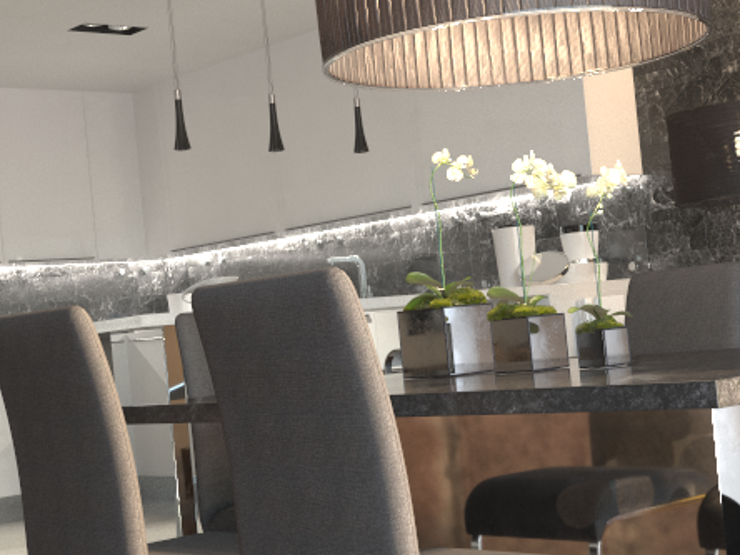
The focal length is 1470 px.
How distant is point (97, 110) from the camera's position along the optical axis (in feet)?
29.8

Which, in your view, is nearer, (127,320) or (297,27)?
(127,320)

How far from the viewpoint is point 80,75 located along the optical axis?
8.53 meters

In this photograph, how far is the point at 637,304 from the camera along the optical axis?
12.9ft

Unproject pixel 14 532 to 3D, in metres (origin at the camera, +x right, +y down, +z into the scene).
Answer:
(-1.86, 1.34, 7.73)

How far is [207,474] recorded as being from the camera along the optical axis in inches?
143

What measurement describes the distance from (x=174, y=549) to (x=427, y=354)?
0.69 meters

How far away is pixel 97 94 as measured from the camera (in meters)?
9.08

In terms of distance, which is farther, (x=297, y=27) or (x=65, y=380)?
(x=297, y=27)

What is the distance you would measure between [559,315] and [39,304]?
6520mm

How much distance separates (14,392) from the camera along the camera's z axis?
107 inches

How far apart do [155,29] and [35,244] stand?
1.87 metres

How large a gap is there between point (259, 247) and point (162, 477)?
148cm

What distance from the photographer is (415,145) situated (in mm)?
7279

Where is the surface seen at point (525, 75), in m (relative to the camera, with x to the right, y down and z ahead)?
(0.36, -0.46, 3.34)

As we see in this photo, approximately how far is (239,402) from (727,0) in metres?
4.63

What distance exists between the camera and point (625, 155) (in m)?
6.58

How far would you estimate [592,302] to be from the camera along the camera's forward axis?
624 cm

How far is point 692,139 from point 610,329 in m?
3.02

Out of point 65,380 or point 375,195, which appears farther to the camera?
point 375,195

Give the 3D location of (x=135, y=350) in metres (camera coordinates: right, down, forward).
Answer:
(-1.38, 0.43, 8.69)

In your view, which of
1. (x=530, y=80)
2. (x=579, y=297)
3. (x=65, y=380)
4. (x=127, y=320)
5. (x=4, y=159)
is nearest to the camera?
(x=65, y=380)

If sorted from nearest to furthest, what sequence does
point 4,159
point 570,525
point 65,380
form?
point 65,380 < point 570,525 < point 4,159
